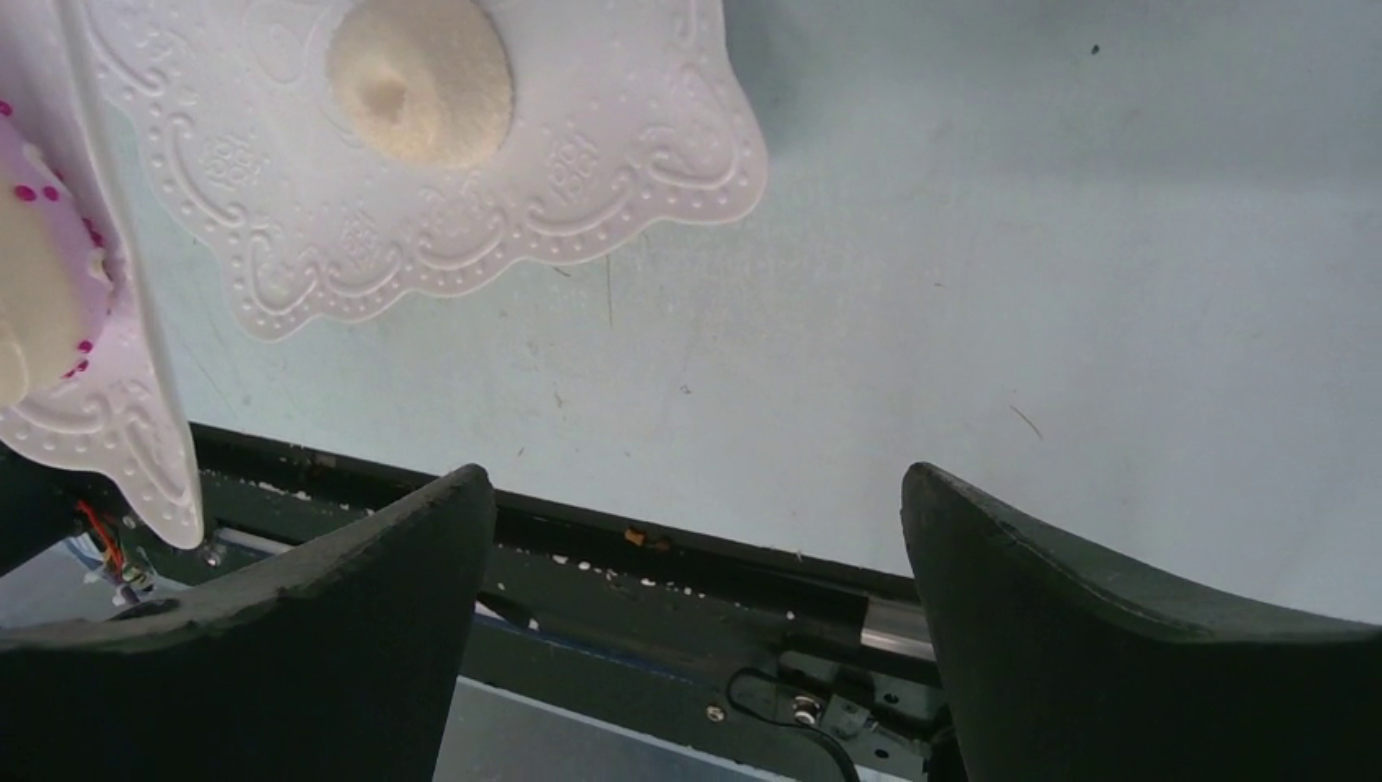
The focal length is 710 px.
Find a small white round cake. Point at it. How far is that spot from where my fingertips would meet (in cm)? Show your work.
Where the fingertips would meet: pixel (693, 477), depth ≈ 14.9 cm
Small white round cake: pixel (414, 56), depth ≈ 20.4 cm
Ahead = object depth − fingertip depth = 20.4 − 14.9 = 5.5 cm
Right of the fingertips ≈ -8.2 cm
Down from the fingertips ≈ -11.6 cm
Straight-line distance = √(ahead² + right² + down²) = √(5.5² + (-8.2)² + (-11.6)²) = 15.2 cm
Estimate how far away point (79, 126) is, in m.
0.111
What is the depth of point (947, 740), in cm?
28.4
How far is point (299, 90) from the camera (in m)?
0.255
